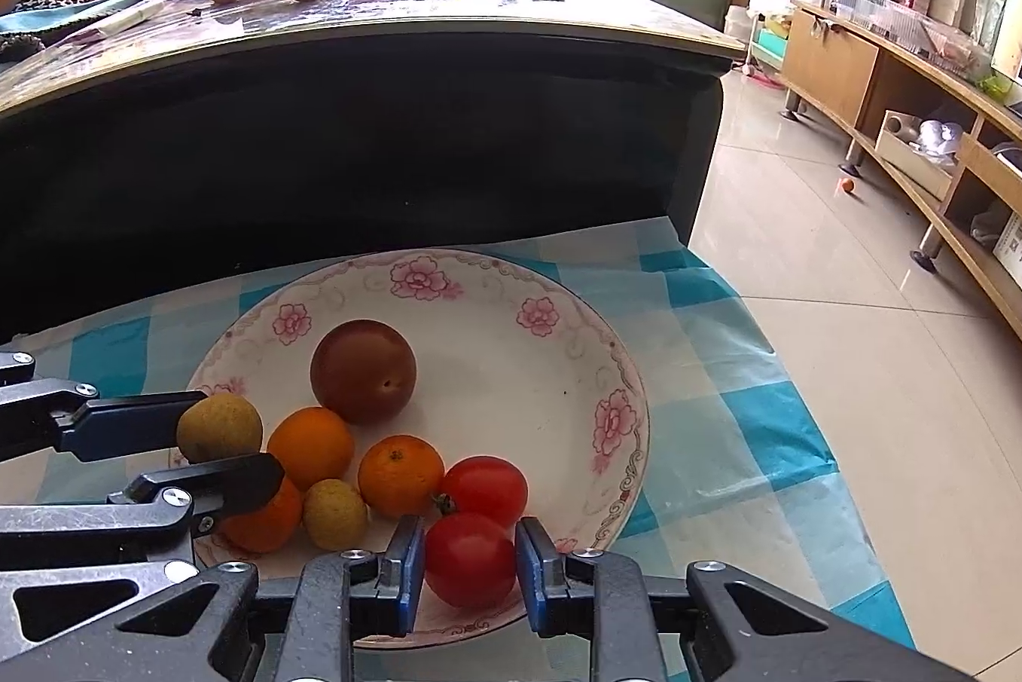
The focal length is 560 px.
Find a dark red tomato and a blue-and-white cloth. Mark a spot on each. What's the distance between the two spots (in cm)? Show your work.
Dark red tomato: at (471, 555), depth ≈ 13.4 cm
Blue-and-white cloth: at (742, 480), depth ≈ 21.4 cm
Gap in the image plane ≈ 11.3 cm
Depth gap = 21.4 - 13.4 = 8.0 cm
Total distance = √(gap in the image plane² + depth gap²) = √(11.3² + 8.0²) = 13.8 cm
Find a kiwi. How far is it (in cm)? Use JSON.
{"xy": [219, 426], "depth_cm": 15.6}
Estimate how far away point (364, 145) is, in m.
0.253
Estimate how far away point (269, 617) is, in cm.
8.4
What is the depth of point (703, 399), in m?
0.240
